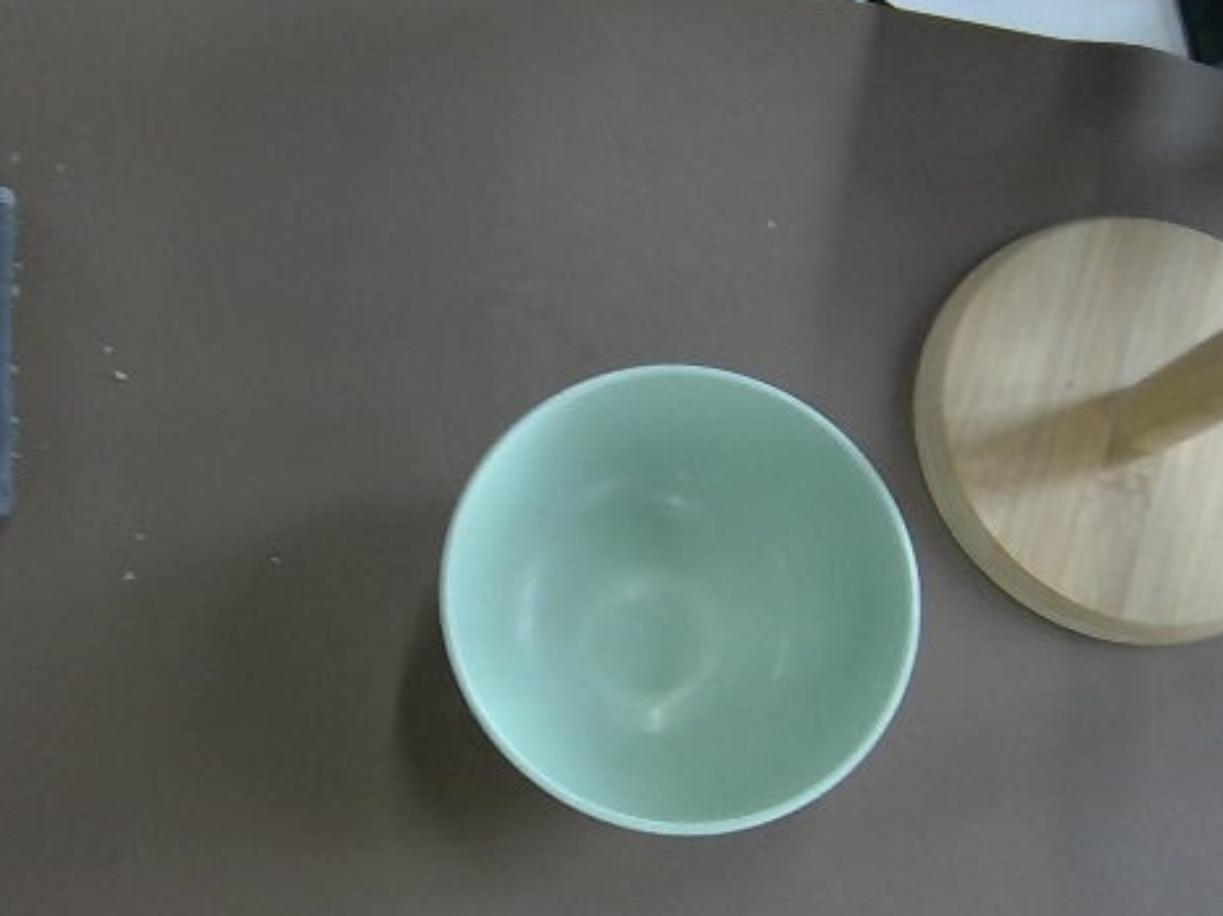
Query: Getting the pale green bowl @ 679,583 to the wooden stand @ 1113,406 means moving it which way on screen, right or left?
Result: Right
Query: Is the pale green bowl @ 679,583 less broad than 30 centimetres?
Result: Yes
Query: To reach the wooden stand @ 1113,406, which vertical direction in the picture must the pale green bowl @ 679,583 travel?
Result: Up
